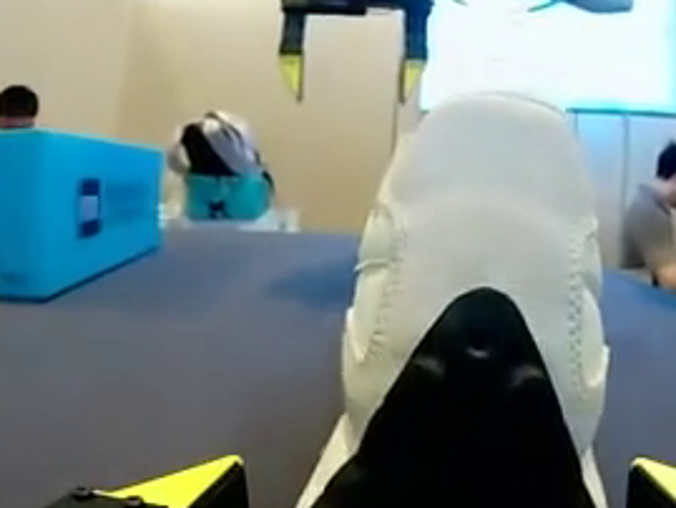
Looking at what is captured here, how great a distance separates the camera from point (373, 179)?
240.8 centimetres

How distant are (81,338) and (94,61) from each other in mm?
2553

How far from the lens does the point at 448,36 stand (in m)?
2.018

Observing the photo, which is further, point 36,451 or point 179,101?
point 179,101

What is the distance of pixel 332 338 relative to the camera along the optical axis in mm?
349

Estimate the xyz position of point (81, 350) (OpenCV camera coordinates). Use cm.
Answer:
(-16.0, 5.7, 29.7)

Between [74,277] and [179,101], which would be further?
[179,101]

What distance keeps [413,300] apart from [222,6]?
2.699 metres

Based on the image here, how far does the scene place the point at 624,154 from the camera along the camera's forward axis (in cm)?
197.9

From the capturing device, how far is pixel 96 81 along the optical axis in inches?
95.30

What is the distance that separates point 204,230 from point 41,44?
194.6cm

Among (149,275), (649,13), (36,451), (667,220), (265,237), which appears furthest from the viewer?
(667,220)

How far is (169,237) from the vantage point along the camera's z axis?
2.916ft

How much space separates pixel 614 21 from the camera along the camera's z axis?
1576 mm

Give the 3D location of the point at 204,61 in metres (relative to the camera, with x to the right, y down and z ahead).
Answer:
(-0.686, -0.936, 2.462)

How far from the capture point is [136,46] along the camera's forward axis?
2472 millimetres

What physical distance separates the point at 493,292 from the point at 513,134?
0.035 m

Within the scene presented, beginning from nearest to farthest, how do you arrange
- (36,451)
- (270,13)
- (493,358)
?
(493,358), (36,451), (270,13)

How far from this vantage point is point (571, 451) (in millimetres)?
101

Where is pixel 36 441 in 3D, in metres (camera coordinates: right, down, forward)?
(-0.126, 0.072, 0.182)

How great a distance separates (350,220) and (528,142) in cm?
233.7

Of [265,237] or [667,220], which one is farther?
[667,220]

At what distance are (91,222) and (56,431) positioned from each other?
1.151ft
